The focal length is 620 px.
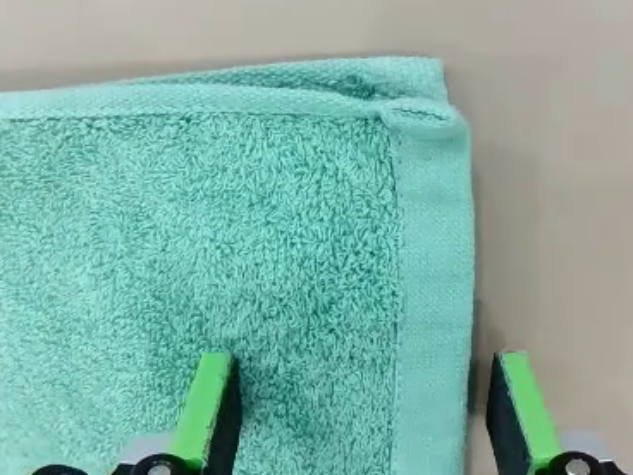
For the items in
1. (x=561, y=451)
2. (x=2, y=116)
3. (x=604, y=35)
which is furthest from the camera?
(x=2, y=116)

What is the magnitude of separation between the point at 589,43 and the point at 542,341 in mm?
74

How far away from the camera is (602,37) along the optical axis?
13.3 centimetres

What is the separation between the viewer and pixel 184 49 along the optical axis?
149 mm

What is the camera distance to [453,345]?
0.476ft

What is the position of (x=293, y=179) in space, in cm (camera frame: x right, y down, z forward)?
(-0.6, -1.4, 14.8)

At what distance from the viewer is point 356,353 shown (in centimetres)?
15.2

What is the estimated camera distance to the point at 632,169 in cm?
13.8

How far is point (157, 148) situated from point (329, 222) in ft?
0.154

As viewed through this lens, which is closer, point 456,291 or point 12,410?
point 456,291

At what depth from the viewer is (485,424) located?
153mm

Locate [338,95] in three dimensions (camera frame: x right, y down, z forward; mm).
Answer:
(5, -33, 141)

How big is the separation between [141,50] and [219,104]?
2.6 cm

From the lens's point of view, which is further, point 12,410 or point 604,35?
point 12,410

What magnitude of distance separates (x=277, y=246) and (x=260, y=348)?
0.027 meters

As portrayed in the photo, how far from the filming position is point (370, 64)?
139 millimetres

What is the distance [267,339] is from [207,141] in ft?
0.168

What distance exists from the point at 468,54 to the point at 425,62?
0.011 meters

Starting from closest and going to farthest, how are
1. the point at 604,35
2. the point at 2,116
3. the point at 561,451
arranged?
the point at 561,451, the point at 604,35, the point at 2,116

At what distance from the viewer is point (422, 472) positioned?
15.2 cm

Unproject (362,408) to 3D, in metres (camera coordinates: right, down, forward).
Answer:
(0.011, 0.043, 0.153)

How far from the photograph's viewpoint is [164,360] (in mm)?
161

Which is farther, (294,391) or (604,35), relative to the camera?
(294,391)
